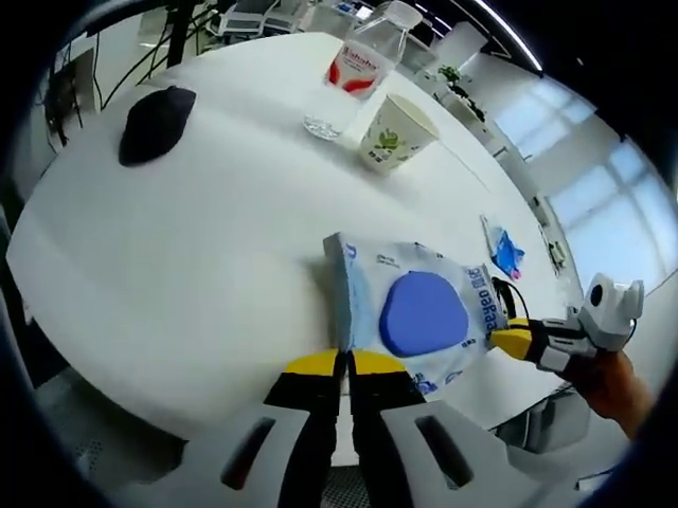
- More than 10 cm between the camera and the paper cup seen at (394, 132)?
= yes
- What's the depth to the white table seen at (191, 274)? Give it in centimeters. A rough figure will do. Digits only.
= 11
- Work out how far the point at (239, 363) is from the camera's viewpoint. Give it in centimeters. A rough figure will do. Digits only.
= 11
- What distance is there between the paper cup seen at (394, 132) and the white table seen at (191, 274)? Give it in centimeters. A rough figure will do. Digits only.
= 21
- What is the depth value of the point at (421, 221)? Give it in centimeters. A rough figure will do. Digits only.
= 25
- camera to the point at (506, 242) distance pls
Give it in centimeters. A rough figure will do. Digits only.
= 36
